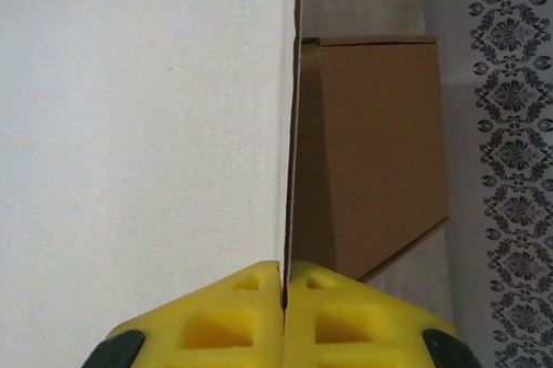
The paper box at pixel (114,145) is fixed in place. Closer to the camera or farther from it: which way does the brown cardboard box at pixel (369,163) have to go to reach it?
(1) closer
(2) farther
=> (1) closer
What's the sideways direction that gets the gripper in line with the paper box at pixel (114,145)?
(1) right
(2) left
=> (2) left
Can you tell me if the paper box at pixel (114,145) is right or left of the brown cardboard box at pixel (369,163) in this shot?
(1) right
(2) left
=> (2) left
